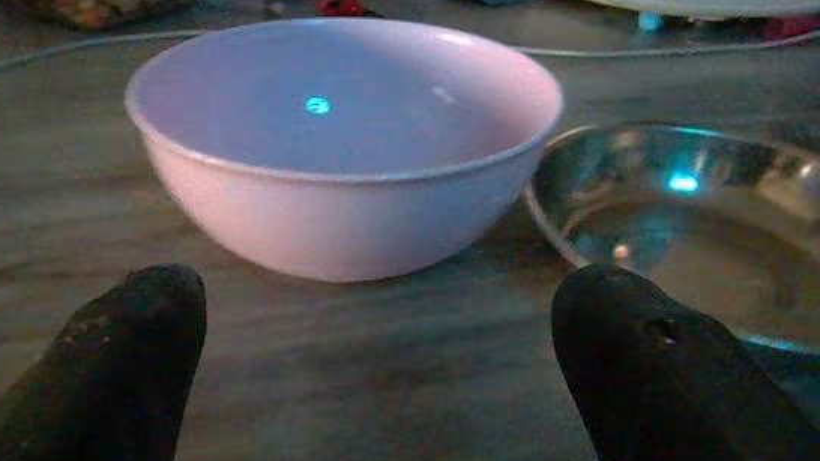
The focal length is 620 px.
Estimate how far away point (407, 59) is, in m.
0.26
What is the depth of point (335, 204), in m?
0.16
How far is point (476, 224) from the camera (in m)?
0.18
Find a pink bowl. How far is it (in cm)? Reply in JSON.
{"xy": [340, 144], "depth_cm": 24.9}
